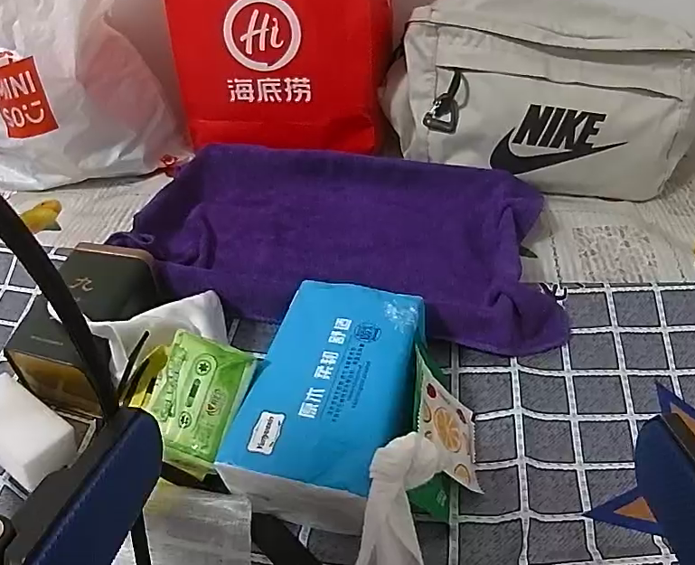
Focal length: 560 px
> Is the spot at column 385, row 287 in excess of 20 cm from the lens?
Yes.
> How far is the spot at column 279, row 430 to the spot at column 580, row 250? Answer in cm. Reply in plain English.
In the real scene, the spot at column 279, row 430 and the spot at column 580, row 250 are separated by 33.8 cm, point to point.
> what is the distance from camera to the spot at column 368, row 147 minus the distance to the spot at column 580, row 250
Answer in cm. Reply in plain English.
Depth-wise, the spot at column 368, row 147 exceeds the spot at column 580, row 250 by 10.5 cm.
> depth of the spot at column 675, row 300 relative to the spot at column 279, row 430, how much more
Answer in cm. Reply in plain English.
From the viewpoint, the spot at column 675, row 300 is farther than the spot at column 279, row 430 by approximately 10.6 cm.
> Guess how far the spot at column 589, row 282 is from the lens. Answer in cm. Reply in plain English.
The camera is separated from the spot at column 589, row 282 by 45.8 cm.
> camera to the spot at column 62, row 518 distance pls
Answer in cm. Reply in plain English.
The distance between the camera and the spot at column 62, row 518 comes out to 7.2 cm.
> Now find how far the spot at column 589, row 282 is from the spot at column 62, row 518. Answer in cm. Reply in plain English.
The Euclidean distance from the spot at column 62, row 518 to the spot at column 589, row 282 measures 46.5 cm.
